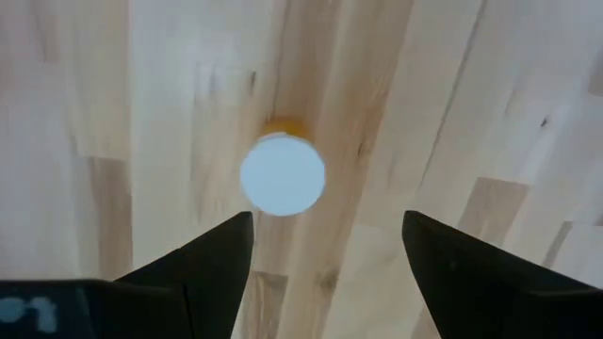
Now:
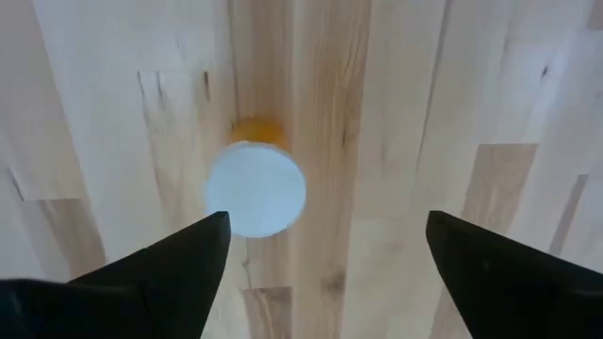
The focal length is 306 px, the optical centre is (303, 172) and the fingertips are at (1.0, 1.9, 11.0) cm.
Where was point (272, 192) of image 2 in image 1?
[296, 178]
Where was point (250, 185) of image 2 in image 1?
[279, 169]
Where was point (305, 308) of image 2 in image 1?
[297, 299]
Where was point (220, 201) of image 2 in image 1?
[251, 179]
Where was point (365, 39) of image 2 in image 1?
[392, 70]
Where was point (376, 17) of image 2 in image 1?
[405, 53]
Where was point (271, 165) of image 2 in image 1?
[299, 157]
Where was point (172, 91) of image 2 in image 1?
[223, 83]
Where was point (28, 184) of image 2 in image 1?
[84, 139]
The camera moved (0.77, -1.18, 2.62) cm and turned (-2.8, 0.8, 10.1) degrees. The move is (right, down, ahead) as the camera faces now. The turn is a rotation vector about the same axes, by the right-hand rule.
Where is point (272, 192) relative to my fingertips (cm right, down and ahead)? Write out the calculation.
In image 1: (296, 178)
Lens distortion: small
Corrected for the turn = (296, 178) rotated by (2.8, -0.8, -10.1) degrees = (292, 165)
Disparity in y = 165 - 192 = -27 px
Pixels from centre = 165 - 172 = -7 px
Depth = (focal length × move down - pixels from centre × move ahead) / disparity = (306 × (-1.18) - (-7) × 2.62) / (-27) = (-361.08 - (-18.34)) / (-27) = -342.74 / (-27) = 12.7 cm
Right of the camera = (x - centre x) × depth / focal length = (272 - 303) × 12.7 / 306 = -1.3 cm
Down from the camera = (y - centre y) × depth / focal length = (192 - 172) × 12.7 / 306 = 0.8 cm
Offset = (right, down, depth) - fingertips = (-1.3, 0.8, 12.7) - (1.0, 1.9, 11.0) = (-2.3, -1.1, 1.7) cm
Between the fingers? no
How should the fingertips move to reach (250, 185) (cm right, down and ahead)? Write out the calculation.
In image 1: (279, 169)
Lens distortion: small
Corrected for the turn = (279, 169) rotated by (2.8, -0.8, -10.1) degrees = (273, 159)
Disparity in y = 159 - 185 = -26 px
Pixels from centre = 159 - 172 = -13 px
Depth = (focal length × move down - pixels from centre × move ahead) / disparity = (306 × (-1.18) - (-13) × 2.62) / (-26) = (-361.08 - (-34.06)) / (-26) = -327.02 / (-26) = 12.6 cm
Right of the camera = (x - centre x) × depth / focal length = (250 - 303) × 12.6 / 306 = -2.2 cm
Down from the camera = (y - centre y) × depth / focal length = (185 - 172) × 12.6 / 306 = 0.5 cm
Offset = (right, down, depth) - fingertips = (-2.2, 0.5, 12.6) - (1.0, 1.9, 11.0) = (-3.2, -1.4, 1.6) cm
Between the fingers? no
